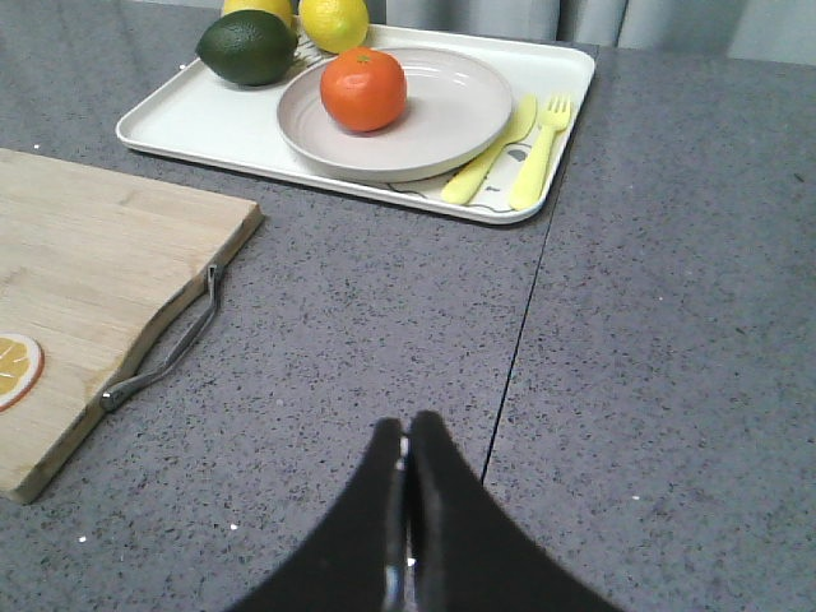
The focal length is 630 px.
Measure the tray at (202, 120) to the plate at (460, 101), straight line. 23.5 centimetres
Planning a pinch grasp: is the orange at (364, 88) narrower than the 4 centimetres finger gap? No
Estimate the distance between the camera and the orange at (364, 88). 50.0 centimetres
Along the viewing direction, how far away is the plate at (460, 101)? 57.2 centimetres
